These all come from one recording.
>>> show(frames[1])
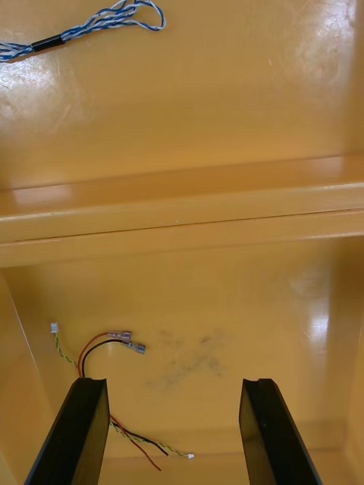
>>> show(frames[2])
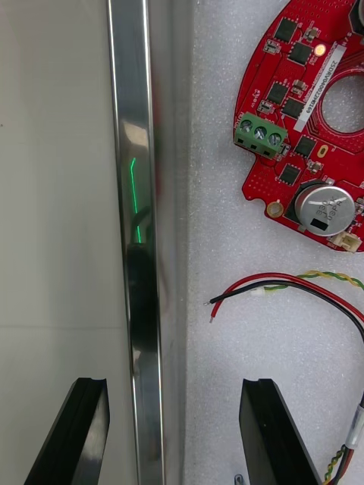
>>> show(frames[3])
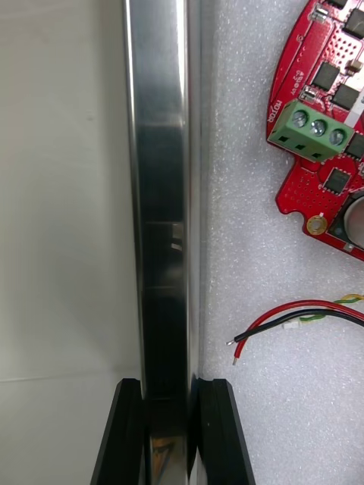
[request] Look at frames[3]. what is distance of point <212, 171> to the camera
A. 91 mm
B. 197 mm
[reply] A
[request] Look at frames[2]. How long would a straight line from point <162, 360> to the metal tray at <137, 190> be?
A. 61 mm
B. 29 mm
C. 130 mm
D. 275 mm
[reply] A
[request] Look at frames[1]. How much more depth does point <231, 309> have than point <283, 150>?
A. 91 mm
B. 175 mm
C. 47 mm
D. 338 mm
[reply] C
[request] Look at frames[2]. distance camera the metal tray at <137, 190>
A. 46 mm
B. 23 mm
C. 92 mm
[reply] C
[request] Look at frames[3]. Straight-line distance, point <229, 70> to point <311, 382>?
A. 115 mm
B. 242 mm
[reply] A
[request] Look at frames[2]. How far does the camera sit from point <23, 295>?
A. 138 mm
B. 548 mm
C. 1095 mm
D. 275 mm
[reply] A
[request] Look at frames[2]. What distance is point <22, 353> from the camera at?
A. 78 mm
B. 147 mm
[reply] B
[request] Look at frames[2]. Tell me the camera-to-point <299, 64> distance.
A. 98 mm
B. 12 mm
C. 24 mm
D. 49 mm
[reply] A
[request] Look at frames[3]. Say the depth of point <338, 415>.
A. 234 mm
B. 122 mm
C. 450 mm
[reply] B
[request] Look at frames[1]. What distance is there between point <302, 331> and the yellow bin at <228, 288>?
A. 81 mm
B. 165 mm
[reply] A
